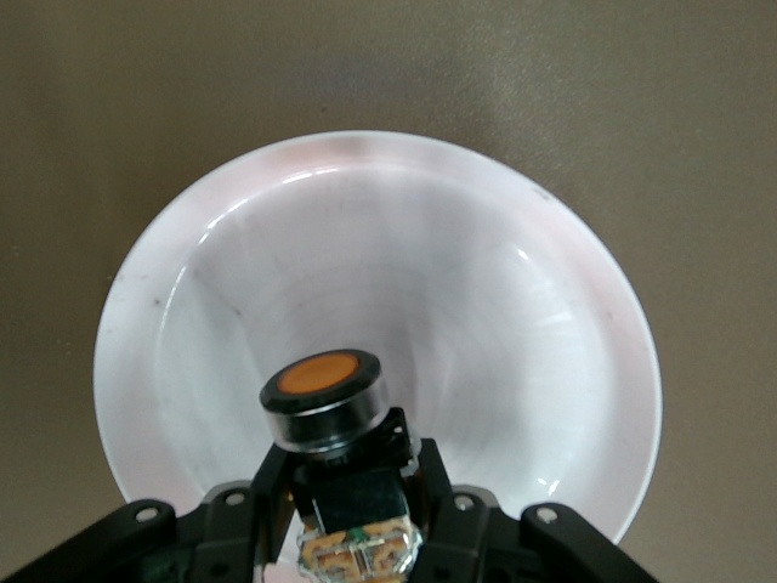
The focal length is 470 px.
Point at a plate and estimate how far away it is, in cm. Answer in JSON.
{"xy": [408, 249], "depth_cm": 15.5}
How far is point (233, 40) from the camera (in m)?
0.147
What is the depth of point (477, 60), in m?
0.143
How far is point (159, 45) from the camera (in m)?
0.149
